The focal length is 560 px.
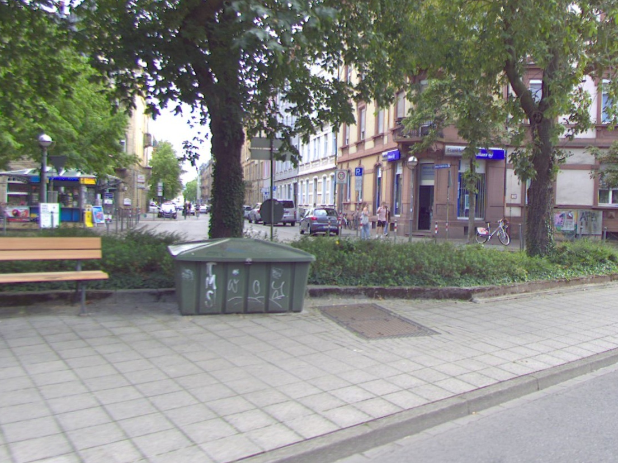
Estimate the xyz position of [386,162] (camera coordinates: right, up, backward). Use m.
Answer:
(4.37, 3.73, -30.88)

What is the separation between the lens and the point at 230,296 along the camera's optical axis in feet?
22.5

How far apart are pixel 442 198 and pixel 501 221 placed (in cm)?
383

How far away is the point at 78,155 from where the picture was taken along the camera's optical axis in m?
24.1

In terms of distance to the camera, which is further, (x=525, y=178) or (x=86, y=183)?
(x=86, y=183)

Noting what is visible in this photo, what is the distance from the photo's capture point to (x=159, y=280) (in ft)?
25.6

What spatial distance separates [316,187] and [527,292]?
3921 cm

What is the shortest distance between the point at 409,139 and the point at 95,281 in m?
20.5

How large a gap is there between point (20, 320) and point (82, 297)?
970 mm

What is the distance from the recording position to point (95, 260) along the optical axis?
298 inches

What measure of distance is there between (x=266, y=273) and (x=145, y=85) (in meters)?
4.44

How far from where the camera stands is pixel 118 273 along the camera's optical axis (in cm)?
782

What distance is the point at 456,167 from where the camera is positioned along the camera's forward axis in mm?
25879

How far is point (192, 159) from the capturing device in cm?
1146

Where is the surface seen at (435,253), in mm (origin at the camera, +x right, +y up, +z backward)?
(2161, -366, -9322)

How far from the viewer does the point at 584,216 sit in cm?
2507

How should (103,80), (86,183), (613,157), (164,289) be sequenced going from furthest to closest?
(86,183), (613,157), (103,80), (164,289)

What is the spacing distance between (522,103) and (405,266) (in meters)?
5.73

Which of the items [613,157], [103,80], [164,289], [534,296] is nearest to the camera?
[164,289]

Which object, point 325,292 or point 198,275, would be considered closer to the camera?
point 198,275

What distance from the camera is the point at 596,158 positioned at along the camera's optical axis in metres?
24.8

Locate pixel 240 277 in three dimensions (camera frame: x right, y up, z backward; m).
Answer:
(-0.82, -0.54, -6.91)
